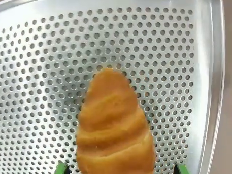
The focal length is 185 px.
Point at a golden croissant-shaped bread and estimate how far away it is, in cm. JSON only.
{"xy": [115, 143], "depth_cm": 13.4}
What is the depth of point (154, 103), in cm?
17.0
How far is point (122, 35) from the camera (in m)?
0.145
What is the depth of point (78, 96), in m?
0.161
